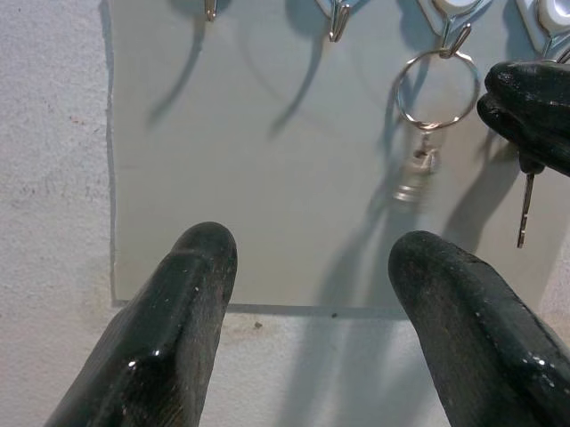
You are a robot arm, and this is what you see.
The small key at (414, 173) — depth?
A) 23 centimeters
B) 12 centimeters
A)
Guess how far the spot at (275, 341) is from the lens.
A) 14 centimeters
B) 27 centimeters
B)
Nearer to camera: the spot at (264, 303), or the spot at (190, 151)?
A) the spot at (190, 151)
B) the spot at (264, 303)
A)
